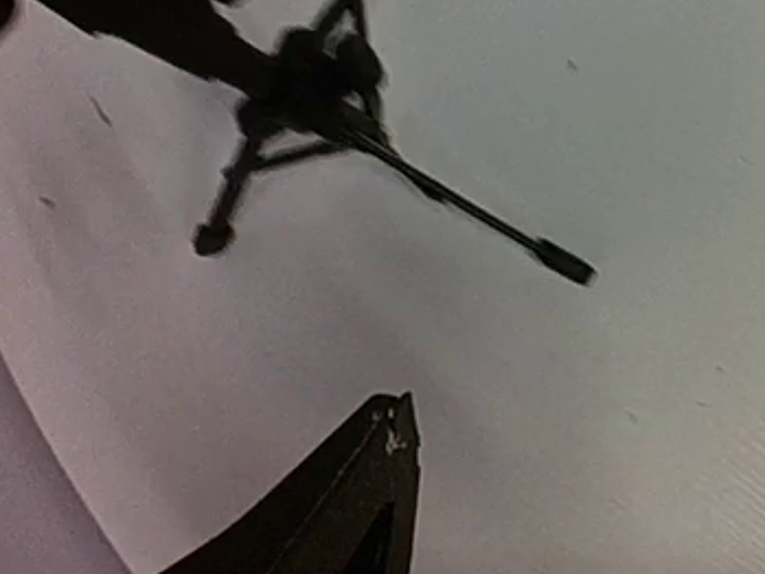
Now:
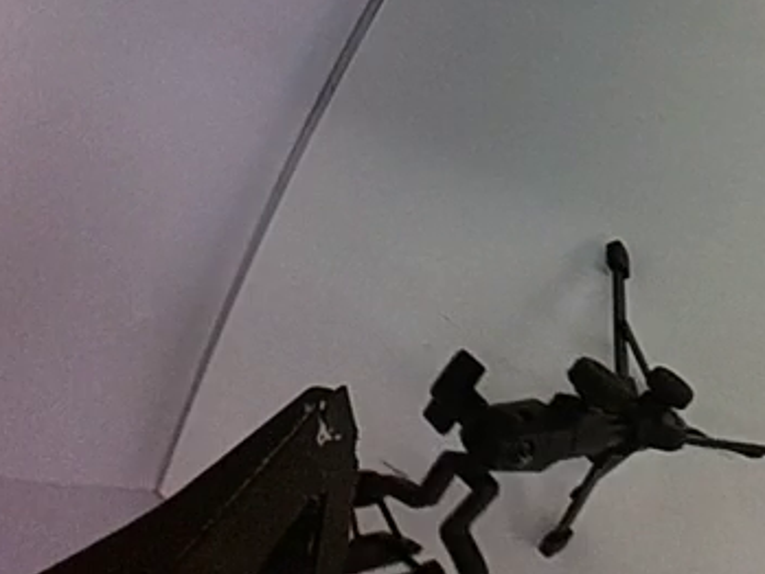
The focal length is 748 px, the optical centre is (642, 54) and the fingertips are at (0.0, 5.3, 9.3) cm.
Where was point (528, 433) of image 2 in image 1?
out of view
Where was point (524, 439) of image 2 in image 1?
out of view
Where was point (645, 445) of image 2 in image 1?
[304, 124]
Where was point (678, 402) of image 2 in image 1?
[361, 84]
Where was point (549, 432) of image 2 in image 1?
out of view
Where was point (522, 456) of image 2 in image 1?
out of view
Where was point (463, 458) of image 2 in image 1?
out of view
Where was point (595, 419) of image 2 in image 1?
[201, 9]
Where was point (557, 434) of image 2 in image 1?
out of view
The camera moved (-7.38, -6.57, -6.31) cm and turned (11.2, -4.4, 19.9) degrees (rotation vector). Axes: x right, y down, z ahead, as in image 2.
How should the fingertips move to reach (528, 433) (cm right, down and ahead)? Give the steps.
Same point in image 1: out of view, so can't triangulate
Depth by eye ≈ 20.1 cm
Right of the camera ≈ -3.4 cm
Down from the camera ≈ 11.3 cm
From the fingertips = (right, down, depth) - fingertips = (-3.4, 11.3, 20.1) - (0.0, 5.3, 9.3) = (-3.4, 6.0, 10.8) cm
Between the fingers? no
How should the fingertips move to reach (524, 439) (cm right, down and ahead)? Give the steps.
Same point in image 1: out of view, so can't triangulate
Depth by eye ≈ 19.9 cm
Right of the camera ≈ -3.5 cm
Down from the camera ≈ 11.4 cm
From the fingertips = (right, down, depth) - fingertips = (-3.5, 11.4, 19.9) - (0.0, 5.3, 9.3) = (-3.5, 6.1, 10.6) cm
Between the fingers? no
